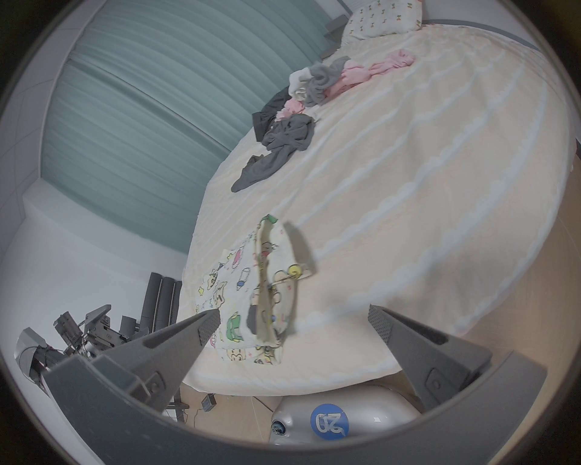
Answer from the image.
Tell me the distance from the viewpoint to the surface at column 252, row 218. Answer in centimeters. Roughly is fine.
Its depth is about 38cm.

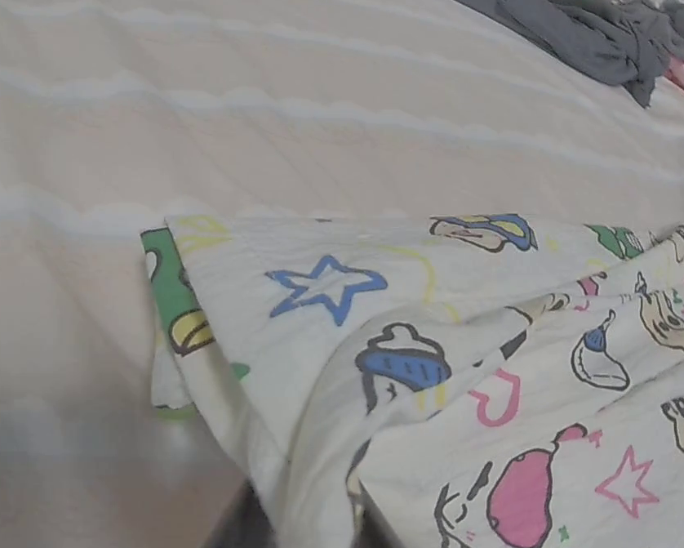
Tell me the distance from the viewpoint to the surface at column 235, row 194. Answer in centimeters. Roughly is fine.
Its depth is about 16cm.

